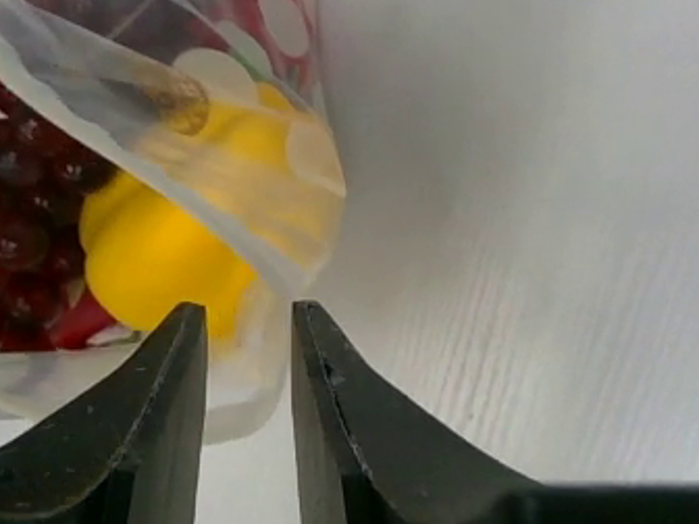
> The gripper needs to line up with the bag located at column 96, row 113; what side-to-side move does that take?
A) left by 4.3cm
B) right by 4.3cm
A) left by 4.3cm
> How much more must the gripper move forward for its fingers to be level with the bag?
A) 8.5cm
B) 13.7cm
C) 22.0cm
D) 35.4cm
A) 8.5cm
